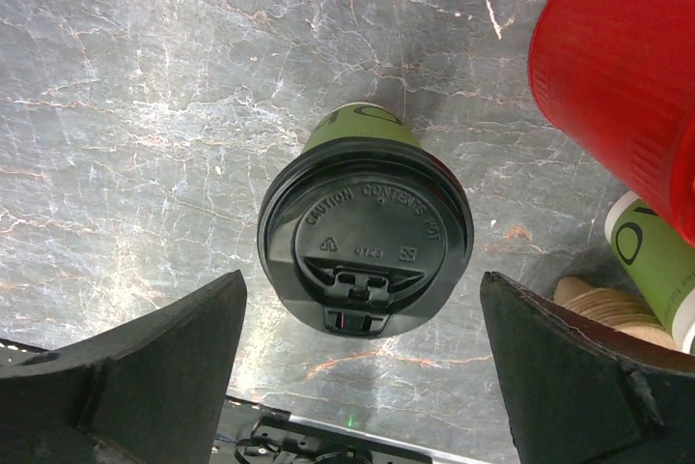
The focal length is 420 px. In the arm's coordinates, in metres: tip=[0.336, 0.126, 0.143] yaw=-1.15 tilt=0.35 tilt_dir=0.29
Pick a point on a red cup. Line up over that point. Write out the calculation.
Red cup: pixel (653, 70)
Where the gripper would land: (360, 255)
Gap right in the picture ≈ 0.100 m
Gap up in the picture ≈ 0.067 m
Picture right, in the arm's axes = (cos(yaw), sin(yaw)) = (cos(-1.15), sin(-1.15)) = (0.408, -0.913)
Picture up, in the arm's axes = (-sin(yaw), cos(yaw)) = (0.913, 0.408)
Move = gap right * picture right + gap up * picture up = 0.100 * (0.408, -0.913) + 0.067 * (0.913, 0.408) = (0.102, -0.064) m
Goal = tip + move = (0.336, 0.126) + (0.102, -0.064) = (0.438, 0.062) m
Distance to move = sqrt(0.102^2 + (-0.064)^2) = 0.120 m
Lined up already (within 0.02 m)? 0.120 >= 0.02, so no
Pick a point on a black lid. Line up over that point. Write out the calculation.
Black lid: pixel (367, 229)
Where the gripper would land: (360, 255)
Gap right in the picture ≈ 0.003 m
Gap up in the picture ≈ 0.012 m
Picture right, in the arm's axes = (cos(yaw), sin(yaw)) = (cos(-1.15), sin(-1.15)) = (0.408, -0.913)
Picture up, in the arm's axes = (-sin(yaw), cos(yaw)) = (0.913, 0.408)
Move = gap right * picture right + gap up * picture up = 0.003 * (0.408, -0.913) + 0.012 * (0.913, 0.408) = (0.012, 0.002) m
Goal = tip + move = (0.336, 0.126) + (0.012, 0.002) = (0.348, 0.128) m
Distance to move = sqrt(0.012^2 + 0.002^2) = 0.012 m
Lined up already (within 0.02 m)? 0.012 < 0.02, so yes
